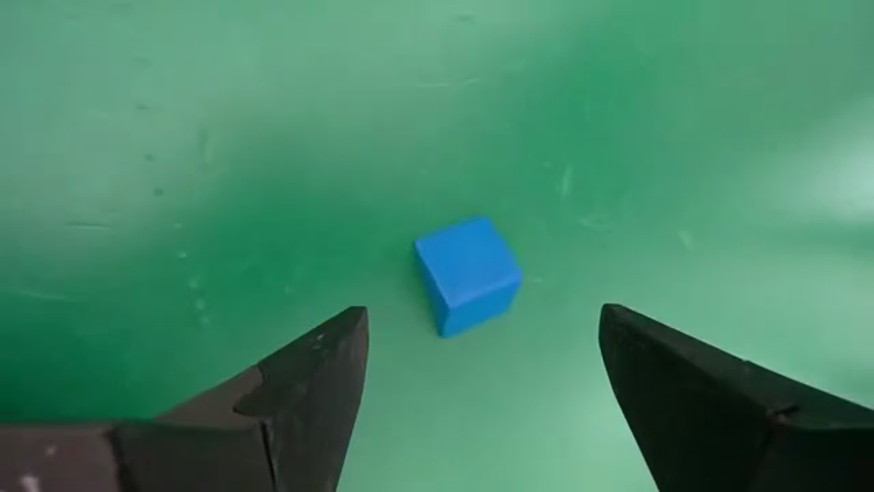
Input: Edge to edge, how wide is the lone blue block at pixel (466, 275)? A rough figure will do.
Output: 3 cm
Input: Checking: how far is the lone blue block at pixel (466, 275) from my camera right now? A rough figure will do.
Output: 15 cm
